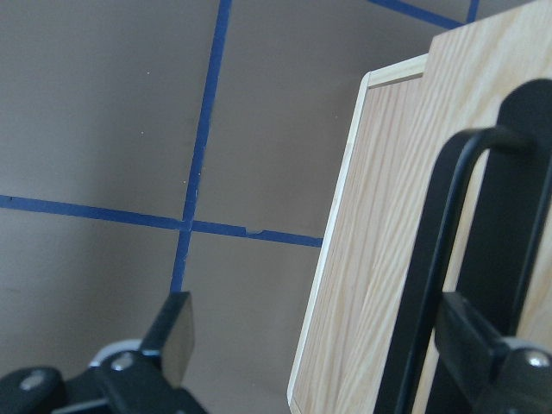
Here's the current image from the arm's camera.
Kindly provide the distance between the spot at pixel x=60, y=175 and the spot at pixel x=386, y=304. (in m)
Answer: Best guess: 0.270 metres.
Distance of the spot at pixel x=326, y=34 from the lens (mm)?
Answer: Roughly 362 millimetres from the viewpoint.
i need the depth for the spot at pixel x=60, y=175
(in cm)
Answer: It's 32.5 centimetres away.
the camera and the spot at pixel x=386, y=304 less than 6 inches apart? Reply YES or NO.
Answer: NO
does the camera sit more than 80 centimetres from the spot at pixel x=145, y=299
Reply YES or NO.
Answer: NO
